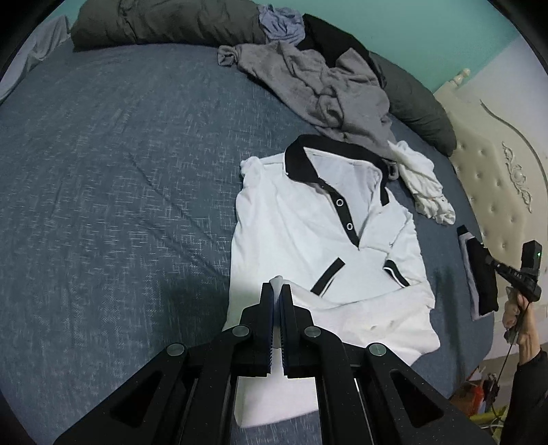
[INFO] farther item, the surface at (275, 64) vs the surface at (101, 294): The surface at (275, 64)
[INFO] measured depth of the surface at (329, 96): 0.385 m
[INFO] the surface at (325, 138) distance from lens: 0.355 m
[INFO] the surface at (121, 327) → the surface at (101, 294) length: 0.041 m
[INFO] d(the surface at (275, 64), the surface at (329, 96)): 0.165 m
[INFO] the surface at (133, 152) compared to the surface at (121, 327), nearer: The surface at (121, 327)
